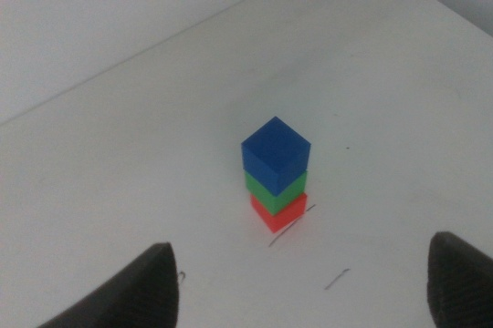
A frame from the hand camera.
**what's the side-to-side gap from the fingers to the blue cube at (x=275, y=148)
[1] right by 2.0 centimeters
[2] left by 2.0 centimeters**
[2]

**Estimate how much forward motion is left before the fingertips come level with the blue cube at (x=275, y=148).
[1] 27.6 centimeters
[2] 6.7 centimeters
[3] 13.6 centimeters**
[1]

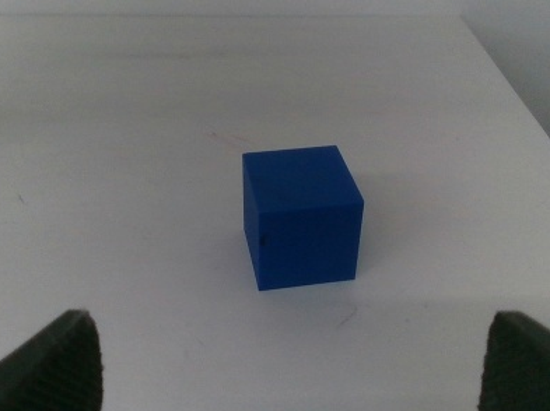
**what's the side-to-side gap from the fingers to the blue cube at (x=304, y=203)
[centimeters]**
right by 1.4 centimeters

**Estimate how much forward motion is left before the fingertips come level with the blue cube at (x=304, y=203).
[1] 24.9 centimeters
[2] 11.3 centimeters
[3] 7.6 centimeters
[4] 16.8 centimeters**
[4]

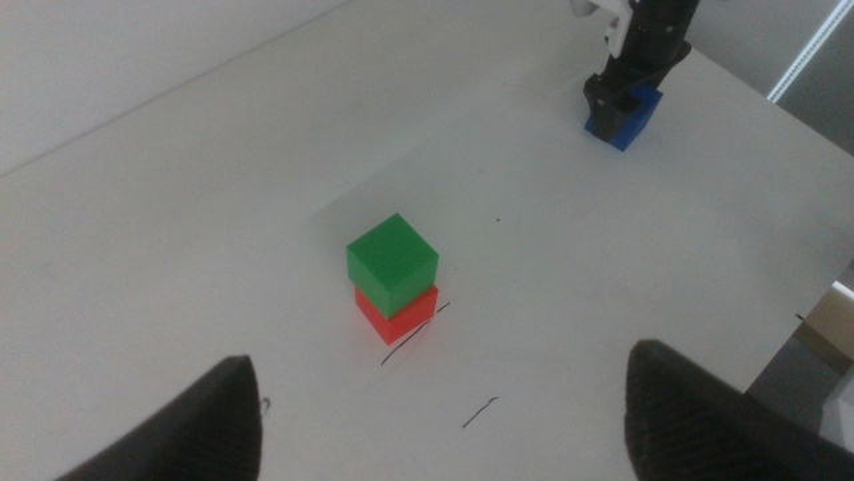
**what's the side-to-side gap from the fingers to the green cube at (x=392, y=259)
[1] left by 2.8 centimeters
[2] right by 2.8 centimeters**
[1]

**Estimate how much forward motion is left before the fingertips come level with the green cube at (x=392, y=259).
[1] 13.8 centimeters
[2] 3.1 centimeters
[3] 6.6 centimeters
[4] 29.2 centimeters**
[4]

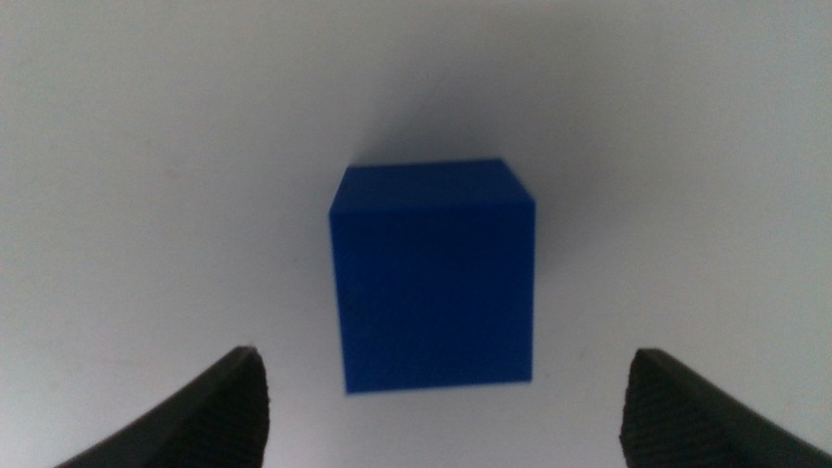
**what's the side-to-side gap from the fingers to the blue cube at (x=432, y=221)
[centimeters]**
left by 0.2 centimeters

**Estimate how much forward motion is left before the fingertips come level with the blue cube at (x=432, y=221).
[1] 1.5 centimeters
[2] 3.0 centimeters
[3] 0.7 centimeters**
[2]

